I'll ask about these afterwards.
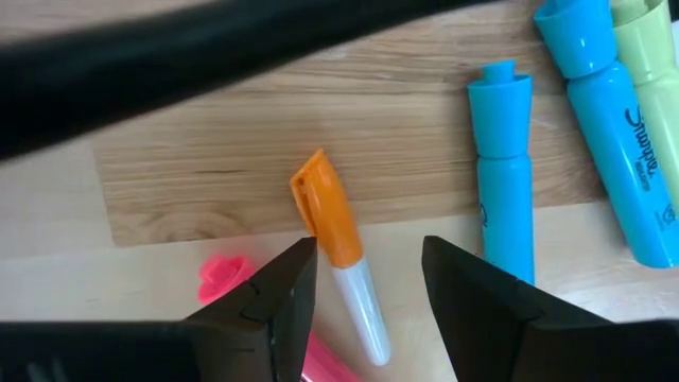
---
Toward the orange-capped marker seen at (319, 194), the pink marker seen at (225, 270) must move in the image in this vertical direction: up.
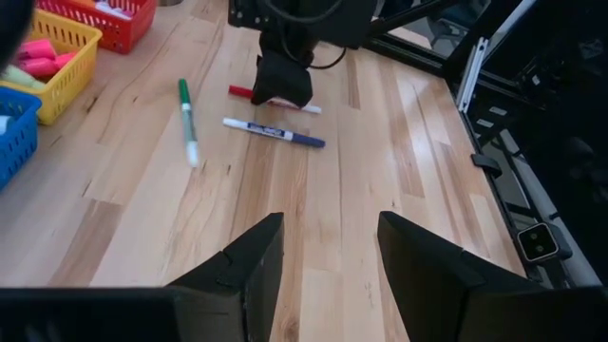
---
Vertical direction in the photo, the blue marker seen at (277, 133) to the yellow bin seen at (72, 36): up.
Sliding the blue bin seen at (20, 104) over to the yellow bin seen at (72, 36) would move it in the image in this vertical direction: up.
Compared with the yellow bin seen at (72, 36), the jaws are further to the right in the image.
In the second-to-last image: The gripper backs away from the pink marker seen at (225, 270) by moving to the right.
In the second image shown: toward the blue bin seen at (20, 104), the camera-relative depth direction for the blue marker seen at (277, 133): closer
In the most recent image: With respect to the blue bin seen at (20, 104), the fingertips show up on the right side of the frame.
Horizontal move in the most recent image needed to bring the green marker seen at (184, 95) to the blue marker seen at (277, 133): right.
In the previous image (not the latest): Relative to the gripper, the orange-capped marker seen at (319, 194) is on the left.
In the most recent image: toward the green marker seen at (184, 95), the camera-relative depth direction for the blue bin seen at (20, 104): farther
